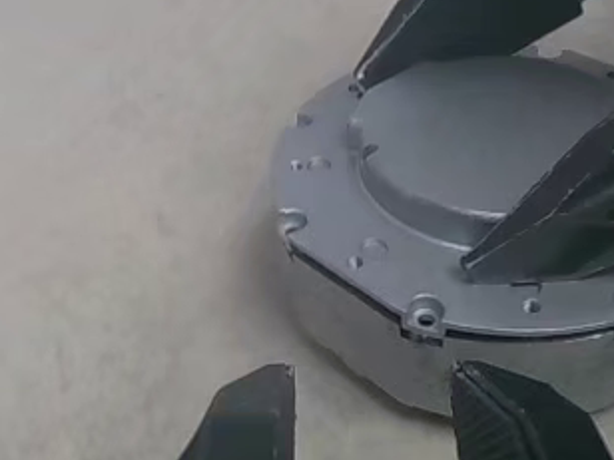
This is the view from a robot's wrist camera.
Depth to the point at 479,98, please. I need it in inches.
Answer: 6.3 in
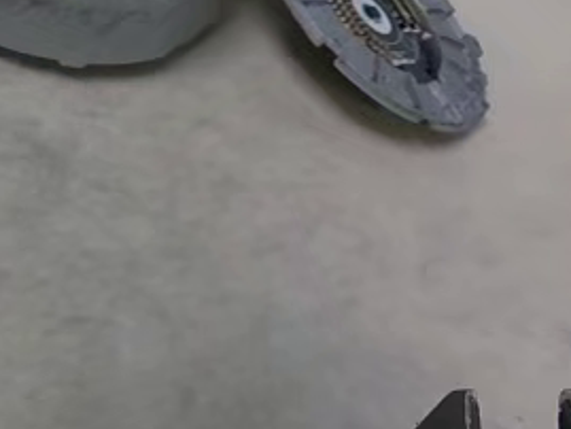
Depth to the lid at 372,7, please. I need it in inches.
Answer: 9.4 in
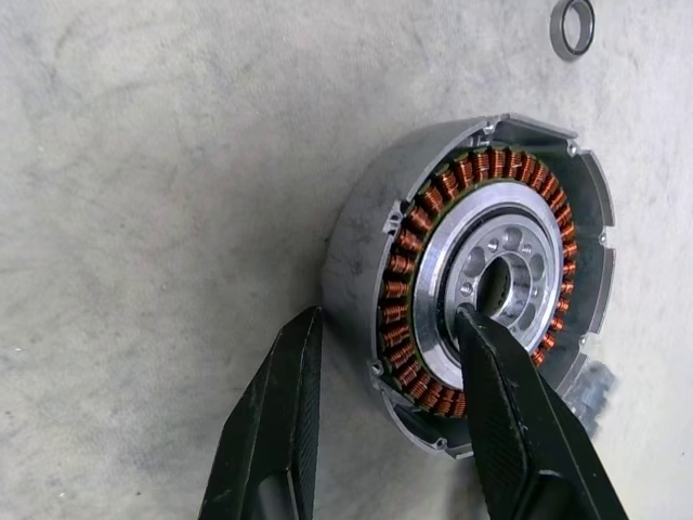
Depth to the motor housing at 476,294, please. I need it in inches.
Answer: 4.3 in
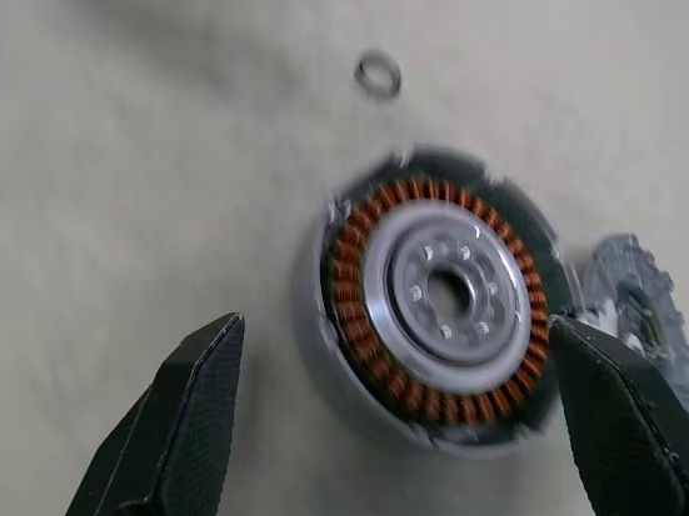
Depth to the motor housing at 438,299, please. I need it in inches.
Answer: 5.4 in
